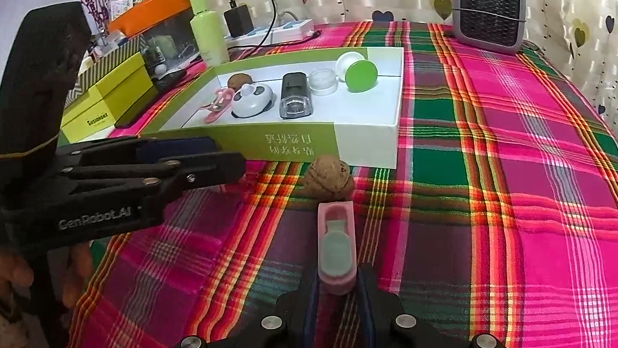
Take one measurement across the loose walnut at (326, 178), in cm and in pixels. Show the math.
Real size ≈ 2.9 cm
Edge pixels: (300, 180), (352, 177)
Size in pixels = √((352 − 300)² + (180 − 177)²) = 52 px
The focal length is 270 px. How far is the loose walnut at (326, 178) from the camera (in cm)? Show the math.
Depth = focal length × real size ÷ size in pixels = 270 × 2.9 ÷ 52 = 15.1 cm
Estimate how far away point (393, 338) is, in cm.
7.3
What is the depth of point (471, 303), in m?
0.109
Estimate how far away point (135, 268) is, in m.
0.149
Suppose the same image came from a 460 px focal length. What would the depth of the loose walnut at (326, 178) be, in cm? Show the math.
Depth = focal length × real size ÷ size in pixels = 460 × 2.9 ÷ 52 = 25.7 cm
